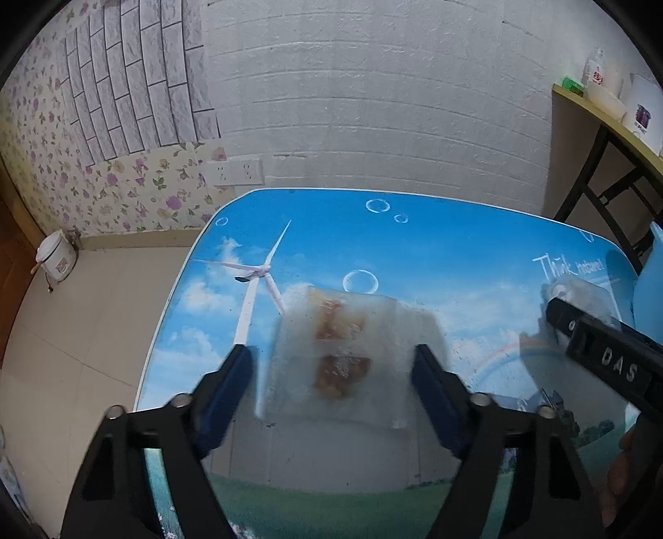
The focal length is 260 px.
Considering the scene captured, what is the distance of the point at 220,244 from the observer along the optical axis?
6.84 inches

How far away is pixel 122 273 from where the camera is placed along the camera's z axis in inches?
34.07

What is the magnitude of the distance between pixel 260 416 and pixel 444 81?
690mm

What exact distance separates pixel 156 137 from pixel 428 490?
0.912 m

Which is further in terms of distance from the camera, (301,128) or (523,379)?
(301,128)

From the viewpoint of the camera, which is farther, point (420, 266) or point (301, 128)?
point (301, 128)

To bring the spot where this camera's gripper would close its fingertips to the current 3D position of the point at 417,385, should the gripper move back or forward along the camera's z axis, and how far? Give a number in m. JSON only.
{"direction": "back", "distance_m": 0.030}

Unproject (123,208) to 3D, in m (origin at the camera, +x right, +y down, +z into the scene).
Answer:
(-0.863, -0.302, 0.768)

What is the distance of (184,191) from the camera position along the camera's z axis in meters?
0.730

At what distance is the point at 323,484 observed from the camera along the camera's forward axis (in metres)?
0.084

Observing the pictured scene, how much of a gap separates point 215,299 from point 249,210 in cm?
8.8

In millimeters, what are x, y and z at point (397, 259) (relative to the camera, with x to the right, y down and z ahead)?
(45, -14, 165)

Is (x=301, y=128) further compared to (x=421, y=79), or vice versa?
(x=301, y=128)

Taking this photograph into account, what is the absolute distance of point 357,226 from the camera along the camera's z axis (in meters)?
0.185

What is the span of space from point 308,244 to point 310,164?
0.566 m

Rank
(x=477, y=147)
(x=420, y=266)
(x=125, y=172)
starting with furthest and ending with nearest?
1. (x=125, y=172)
2. (x=477, y=147)
3. (x=420, y=266)

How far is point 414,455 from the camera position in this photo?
0.091m

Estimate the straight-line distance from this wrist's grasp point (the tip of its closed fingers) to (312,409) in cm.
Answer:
3.5

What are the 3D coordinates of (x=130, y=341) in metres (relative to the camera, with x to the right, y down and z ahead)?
(-0.727, 0.219, 0.697)

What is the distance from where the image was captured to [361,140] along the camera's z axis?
0.584m

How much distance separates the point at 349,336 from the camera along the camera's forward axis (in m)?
0.130

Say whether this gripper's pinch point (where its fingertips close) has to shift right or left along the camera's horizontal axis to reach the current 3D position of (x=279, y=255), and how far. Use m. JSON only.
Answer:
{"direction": "left", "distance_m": 0.033}

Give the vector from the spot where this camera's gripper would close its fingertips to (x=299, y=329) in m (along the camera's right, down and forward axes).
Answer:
(-0.016, -0.009, 0.002)

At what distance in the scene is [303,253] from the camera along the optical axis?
0.167 meters

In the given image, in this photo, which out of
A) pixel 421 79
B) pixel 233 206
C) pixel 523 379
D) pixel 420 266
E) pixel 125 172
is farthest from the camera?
pixel 125 172

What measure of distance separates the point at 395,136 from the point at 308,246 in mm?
554

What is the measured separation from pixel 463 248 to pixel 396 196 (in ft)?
0.249
